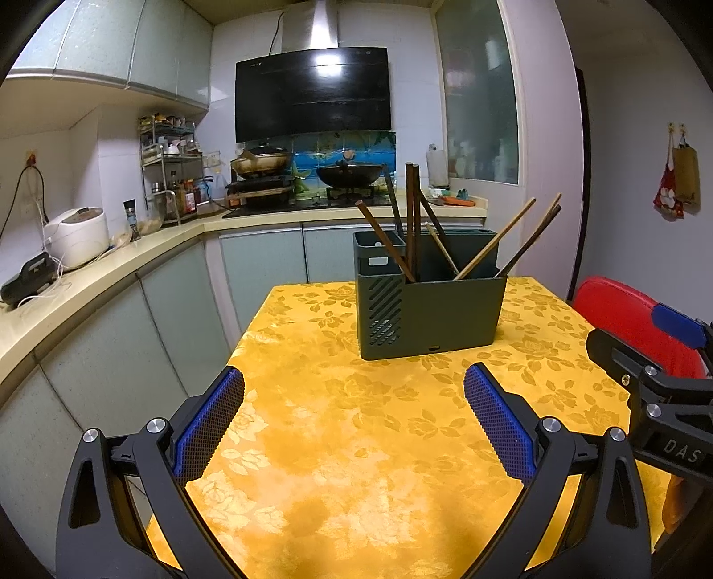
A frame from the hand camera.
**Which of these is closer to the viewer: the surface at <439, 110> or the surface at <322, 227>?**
the surface at <322, 227>

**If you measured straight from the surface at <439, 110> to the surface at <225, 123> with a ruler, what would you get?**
127 centimetres

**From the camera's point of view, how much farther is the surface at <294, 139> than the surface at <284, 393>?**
103 centimetres

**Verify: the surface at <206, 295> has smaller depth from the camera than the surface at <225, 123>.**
yes

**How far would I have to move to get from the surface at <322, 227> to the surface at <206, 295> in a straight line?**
58 centimetres

